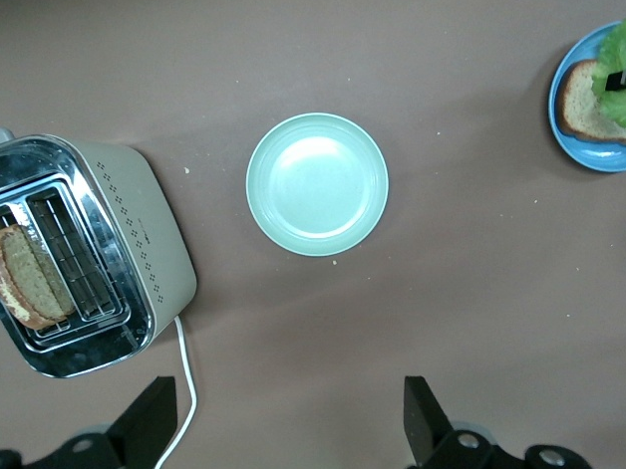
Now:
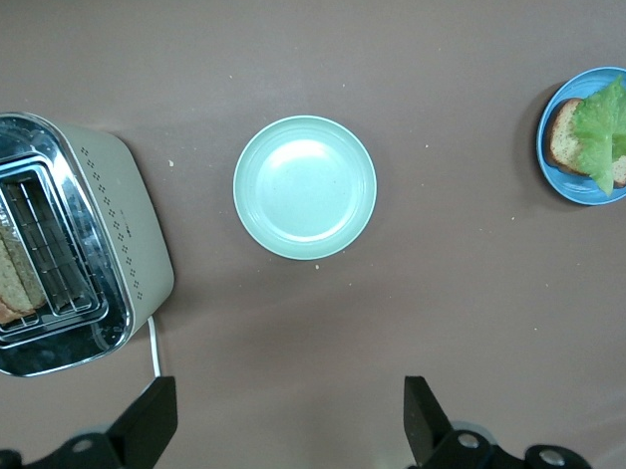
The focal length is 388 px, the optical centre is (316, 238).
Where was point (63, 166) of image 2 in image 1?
[81, 182]
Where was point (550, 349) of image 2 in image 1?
[585, 335]
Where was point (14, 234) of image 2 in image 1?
[43, 247]
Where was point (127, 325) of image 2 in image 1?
[149, 327]
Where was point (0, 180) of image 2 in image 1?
[27, 198]
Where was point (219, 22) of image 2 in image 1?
[223, 29]
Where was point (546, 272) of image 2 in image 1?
[576, 255]
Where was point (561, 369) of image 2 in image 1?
[599, 356]
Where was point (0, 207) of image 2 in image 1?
[29, 223]
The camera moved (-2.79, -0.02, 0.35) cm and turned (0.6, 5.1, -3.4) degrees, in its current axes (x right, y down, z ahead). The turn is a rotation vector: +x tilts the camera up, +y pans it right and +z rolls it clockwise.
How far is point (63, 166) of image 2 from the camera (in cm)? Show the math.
In image 1: (81, 182)
Lens distortion: small
With the camera's turn undone = (81, 182) rotated by (-0.6, -5.1, 3.4) degrees = (35, 167)
Shift in x = 35 - 63 = -28 px
Pixels from centre = 35 - 316 = -281 px
Depth = (focal length * move right - pixels from centre * move ahead) / shift = (388 * (-2.79) - (-281) * 0.35) / (-28) = (-1082.52 - (-98.35)) / (-28) = -984.17 / (-28) = 35.1 cm
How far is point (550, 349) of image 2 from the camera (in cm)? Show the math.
In image 1: (585, 335)
Lens distortion: small
With the camera's turn undone = (585, 335) rotated by (-0.6, -5.1, 3.4) degrees = (532, 348)
Shift in x = 532 - 550 = -18 px
Pixels from centre = 532 - 316 = 216 px
Depth = (focal length * move right - pixels from centre * move ahead) / shift = (388 * (-2.79) - 216 * 0.35) / (-18) = (-1082.52 - 75.6) / (-18) = -1158.12 / (-18) = 64.3 cm
